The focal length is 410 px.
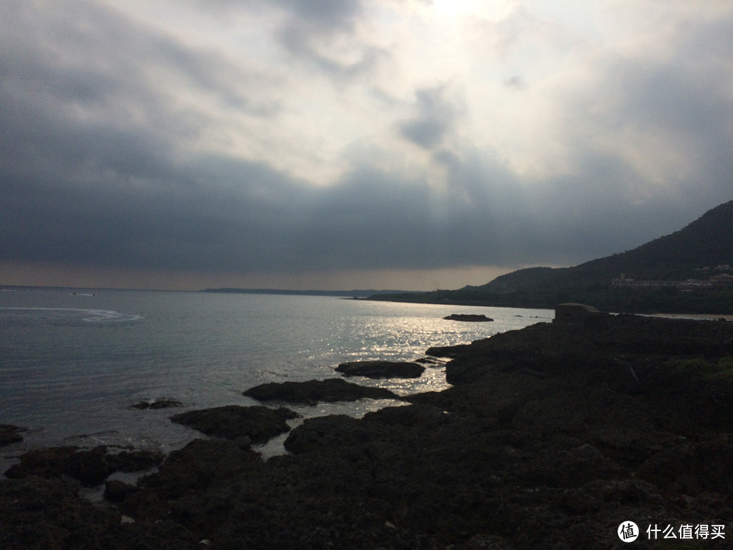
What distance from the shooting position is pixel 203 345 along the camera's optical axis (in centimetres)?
4859

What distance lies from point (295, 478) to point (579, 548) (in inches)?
288

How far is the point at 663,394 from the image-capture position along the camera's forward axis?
1894 cm

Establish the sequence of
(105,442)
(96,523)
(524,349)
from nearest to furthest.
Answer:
1. (96,523)
2. (105,442)
3. (524,349)

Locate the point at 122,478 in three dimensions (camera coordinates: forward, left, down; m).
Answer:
(13.55, 8.02, 6.68)

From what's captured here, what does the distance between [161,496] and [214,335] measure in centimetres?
5171

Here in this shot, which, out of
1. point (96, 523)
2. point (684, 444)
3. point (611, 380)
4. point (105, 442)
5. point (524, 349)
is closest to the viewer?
point (96, 523)

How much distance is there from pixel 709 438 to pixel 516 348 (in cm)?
1847

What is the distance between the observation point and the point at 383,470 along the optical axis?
12.6m

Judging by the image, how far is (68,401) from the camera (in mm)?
23203

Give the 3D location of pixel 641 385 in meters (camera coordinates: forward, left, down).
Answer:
(20.33, -13.57, 5.44)

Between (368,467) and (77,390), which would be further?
(77,390)

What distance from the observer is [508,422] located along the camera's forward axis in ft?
58.7

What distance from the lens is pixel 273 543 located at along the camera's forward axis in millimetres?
8688

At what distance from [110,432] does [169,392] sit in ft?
26.0

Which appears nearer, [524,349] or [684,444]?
[684,444]

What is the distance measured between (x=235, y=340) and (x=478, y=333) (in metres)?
43.5

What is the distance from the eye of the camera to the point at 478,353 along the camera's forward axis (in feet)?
122

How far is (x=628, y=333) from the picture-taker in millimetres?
39188

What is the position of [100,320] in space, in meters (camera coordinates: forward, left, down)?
(77.56, 49.98, 8.49)

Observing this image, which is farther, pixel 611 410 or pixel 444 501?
pixel 611 410

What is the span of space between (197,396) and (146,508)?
14952mm

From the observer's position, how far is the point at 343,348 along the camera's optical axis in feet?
168
